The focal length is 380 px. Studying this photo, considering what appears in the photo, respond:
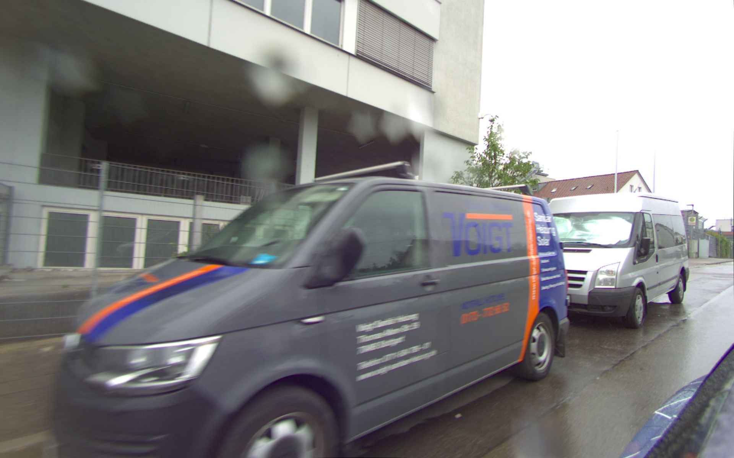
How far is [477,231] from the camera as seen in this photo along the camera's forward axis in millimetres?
3229

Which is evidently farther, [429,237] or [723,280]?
[723,280]

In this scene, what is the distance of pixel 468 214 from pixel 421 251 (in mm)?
652

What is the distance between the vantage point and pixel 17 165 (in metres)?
9.42

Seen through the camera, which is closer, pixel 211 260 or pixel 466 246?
pixel 211 260

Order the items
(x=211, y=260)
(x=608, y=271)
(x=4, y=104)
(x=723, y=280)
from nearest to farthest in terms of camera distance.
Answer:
(x=211, y=260) < (x=608, y=271) < (x=4, y=104) < (x=723, y=280)

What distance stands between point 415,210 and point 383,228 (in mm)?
624

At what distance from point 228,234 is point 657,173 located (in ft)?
111

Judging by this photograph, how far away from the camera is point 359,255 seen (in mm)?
3384

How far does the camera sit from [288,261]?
387 centimetres

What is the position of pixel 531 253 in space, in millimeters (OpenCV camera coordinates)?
(1712, 276, 3820)

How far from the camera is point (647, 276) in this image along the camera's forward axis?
6214mm

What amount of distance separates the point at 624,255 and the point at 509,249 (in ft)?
12.0

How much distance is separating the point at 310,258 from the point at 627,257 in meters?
5.01

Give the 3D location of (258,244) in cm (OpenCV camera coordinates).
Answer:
(-77, 14, 282)

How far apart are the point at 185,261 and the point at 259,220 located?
3.29ft

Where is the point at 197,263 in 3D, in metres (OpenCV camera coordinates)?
(-1.05, 0.24, 2.42)

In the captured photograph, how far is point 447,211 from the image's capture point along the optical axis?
306cm

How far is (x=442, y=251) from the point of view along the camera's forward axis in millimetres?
2880

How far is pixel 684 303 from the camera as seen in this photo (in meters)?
7.90

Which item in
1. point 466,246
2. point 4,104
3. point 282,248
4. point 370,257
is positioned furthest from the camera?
point 4,104

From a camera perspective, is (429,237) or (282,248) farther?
(429,237)

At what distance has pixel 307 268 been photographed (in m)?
3.84
